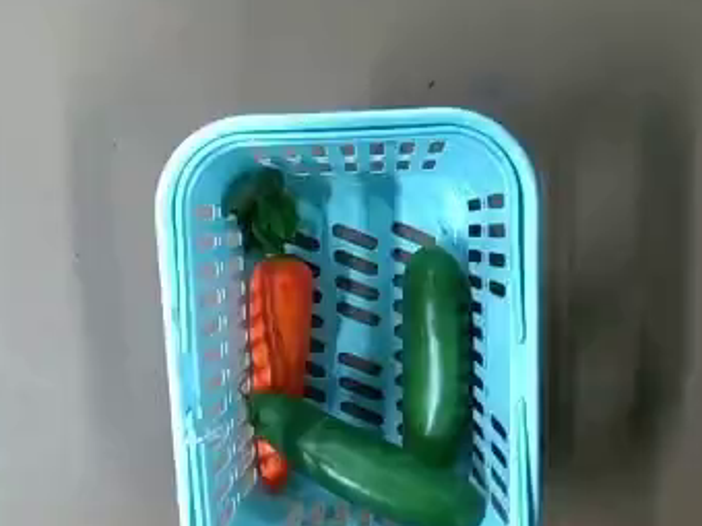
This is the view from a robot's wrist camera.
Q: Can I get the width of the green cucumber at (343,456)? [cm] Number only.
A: 4.7
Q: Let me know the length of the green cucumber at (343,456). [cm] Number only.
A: 16.5
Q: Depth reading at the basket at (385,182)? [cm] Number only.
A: 55.6
